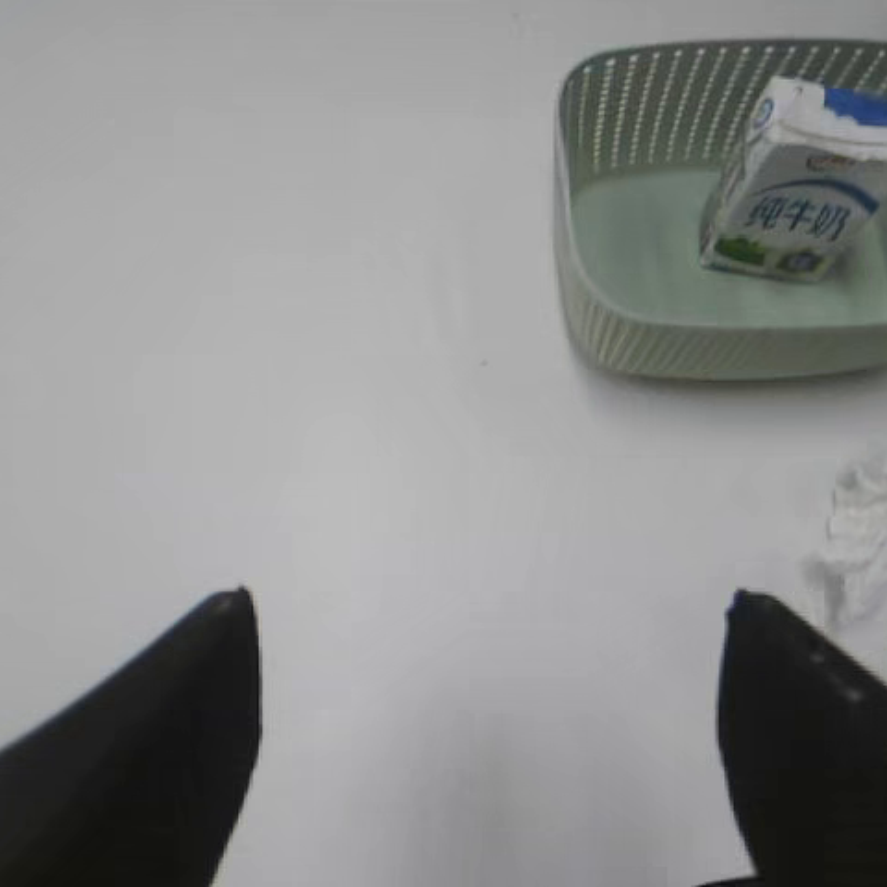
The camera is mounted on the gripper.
> To push the milk off the farther of the photo's left and right edges, which side of it do I poke, right or left?
Right.
> If the basket at (764, 342) were pushed directly toward the centre of the photo, which way would it move in the image, right or left?
Left.
